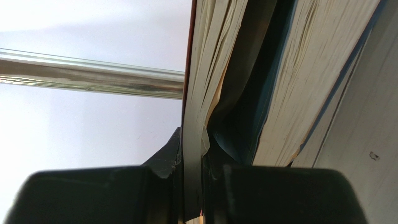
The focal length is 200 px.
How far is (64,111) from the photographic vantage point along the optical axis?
2.525ft

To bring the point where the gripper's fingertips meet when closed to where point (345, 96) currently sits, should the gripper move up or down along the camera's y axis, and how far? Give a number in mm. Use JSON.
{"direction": "up", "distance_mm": 25}

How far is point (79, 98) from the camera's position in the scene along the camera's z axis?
78.0cm

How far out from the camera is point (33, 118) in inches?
29.53

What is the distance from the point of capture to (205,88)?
88 mm

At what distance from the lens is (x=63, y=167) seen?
0.776 metres

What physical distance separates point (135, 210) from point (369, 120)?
10.7 cm

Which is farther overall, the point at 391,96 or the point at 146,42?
the point at 146,42

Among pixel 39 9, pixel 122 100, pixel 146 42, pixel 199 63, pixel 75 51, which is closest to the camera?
pixel 199 63

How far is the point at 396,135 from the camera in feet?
0.269

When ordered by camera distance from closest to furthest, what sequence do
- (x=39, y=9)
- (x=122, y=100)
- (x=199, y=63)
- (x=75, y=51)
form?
(x=199, y=63)
(x=39, y=9)
(x=75, y=51)
(x=122, y=100)

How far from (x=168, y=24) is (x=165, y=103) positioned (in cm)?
38.7

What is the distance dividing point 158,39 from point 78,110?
44.5 cm

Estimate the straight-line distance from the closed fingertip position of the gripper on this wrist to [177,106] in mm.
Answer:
717

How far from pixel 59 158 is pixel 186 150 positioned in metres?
0.872

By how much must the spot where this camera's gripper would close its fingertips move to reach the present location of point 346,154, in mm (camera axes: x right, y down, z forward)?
(76, 5, -50)

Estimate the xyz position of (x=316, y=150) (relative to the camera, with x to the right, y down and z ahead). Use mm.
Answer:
(71, 23, 117)

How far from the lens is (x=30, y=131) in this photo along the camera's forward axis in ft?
2.458

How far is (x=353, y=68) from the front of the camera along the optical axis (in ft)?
0.328

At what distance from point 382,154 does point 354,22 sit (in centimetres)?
5.8

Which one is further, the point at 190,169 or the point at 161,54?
the point at 161,54

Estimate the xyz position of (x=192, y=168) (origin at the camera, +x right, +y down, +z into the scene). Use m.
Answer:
(-0.002, 0.028, 0.099)

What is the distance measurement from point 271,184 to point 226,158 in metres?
0.060

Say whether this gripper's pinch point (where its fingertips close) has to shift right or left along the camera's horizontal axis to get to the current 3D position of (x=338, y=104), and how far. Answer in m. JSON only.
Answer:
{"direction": "right", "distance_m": 0.077}

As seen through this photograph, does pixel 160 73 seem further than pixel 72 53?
Yes

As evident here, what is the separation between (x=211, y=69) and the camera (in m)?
0.085

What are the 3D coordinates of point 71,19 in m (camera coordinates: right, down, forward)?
(-0.319, -0.233, 0.505)
